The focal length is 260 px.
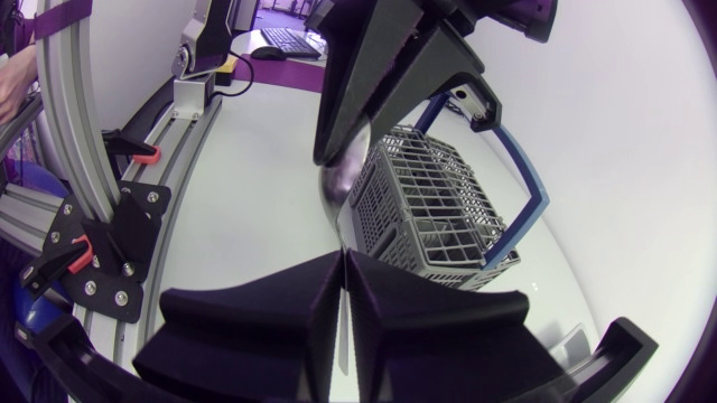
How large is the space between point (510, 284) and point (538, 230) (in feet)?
0.98

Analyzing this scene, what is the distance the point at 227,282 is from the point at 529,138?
911 mm

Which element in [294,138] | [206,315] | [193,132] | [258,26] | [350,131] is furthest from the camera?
[258,26]

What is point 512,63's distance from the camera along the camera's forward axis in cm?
74.1

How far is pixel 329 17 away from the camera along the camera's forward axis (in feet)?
0.35

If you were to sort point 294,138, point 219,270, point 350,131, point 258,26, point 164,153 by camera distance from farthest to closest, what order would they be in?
point 258,26 > point 294,138 > point 164,153 > point 219,270 > point 350,131

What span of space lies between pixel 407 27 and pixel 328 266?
0.09m

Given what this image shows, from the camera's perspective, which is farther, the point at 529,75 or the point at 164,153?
the point at 529,75

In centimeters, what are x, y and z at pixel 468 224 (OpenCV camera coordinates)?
(12.2, 3.6, 23.5)

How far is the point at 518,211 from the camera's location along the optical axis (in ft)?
1.89

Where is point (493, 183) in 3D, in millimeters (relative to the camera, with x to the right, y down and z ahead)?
(411, -16, 638)

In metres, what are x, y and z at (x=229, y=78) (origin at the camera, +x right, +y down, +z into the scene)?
(-0.287, -0.265, 0.525)

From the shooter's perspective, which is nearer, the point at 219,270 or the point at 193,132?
the point at 219,270

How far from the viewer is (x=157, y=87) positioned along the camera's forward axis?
161.2cm

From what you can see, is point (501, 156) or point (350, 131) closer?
point (350, 131)

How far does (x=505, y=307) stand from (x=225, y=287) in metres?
0.27

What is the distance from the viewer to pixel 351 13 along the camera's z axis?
103 mm

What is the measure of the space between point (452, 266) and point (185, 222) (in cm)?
29.8

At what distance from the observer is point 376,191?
299 millimetres

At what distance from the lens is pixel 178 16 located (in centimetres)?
146.1

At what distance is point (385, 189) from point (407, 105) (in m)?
0.19

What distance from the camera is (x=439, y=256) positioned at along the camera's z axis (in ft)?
0.67

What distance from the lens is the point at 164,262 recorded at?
0.22m
